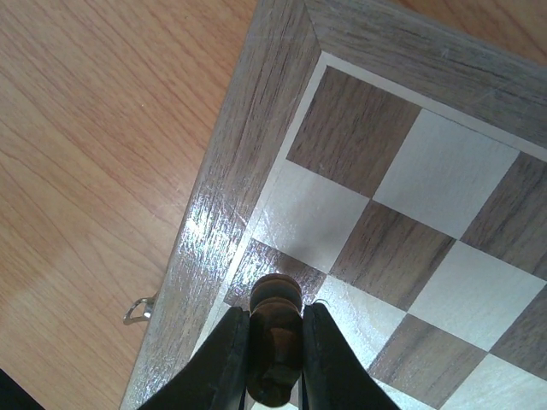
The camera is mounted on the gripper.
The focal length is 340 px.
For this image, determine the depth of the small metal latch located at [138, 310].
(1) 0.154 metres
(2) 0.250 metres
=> 1
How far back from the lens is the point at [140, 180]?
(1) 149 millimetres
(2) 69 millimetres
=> 1
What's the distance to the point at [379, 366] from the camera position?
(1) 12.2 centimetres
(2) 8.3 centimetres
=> 1
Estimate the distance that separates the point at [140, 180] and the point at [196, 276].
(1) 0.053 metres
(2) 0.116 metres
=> 1
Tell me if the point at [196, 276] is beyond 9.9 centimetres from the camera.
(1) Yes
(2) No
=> 1
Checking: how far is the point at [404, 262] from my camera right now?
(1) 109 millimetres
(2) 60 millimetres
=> 1
